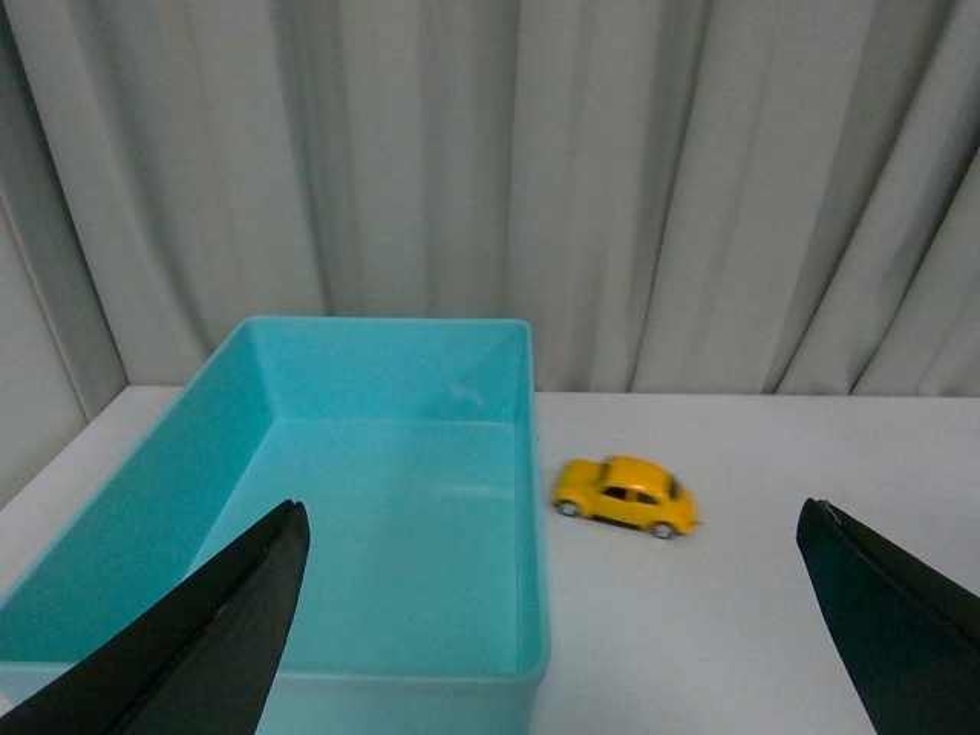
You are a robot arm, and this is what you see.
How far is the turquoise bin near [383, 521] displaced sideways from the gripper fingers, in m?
Estimate: 0.086 m left.
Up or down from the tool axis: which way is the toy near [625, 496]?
Go down.
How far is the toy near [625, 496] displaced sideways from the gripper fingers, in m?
Estimate: 0.091 m right.
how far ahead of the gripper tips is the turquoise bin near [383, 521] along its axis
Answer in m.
Around 0.258 m to go.
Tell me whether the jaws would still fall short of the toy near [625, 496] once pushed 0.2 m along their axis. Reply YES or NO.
YES
